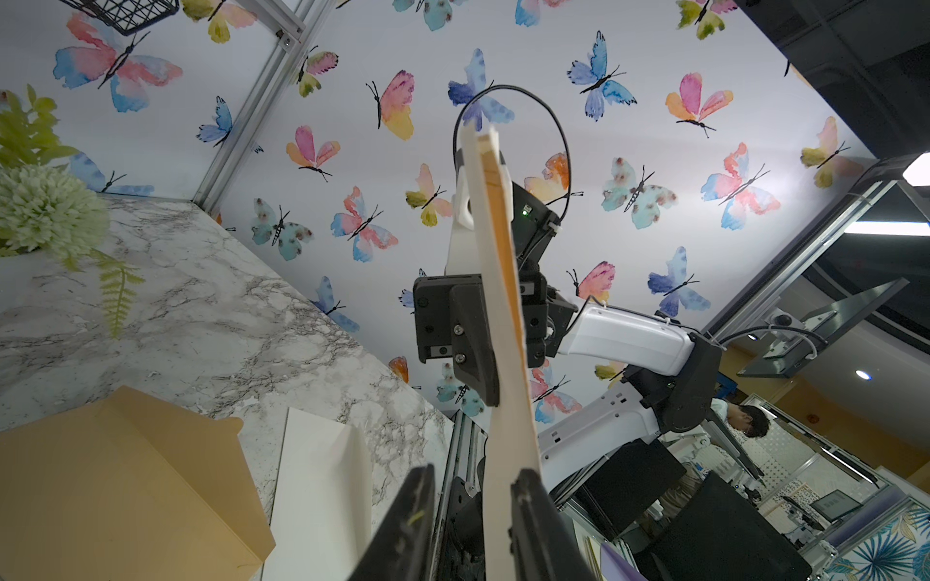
> Report fingertip-to-white envelope range. Tell me briefly.
15.9 inches in a straight line.
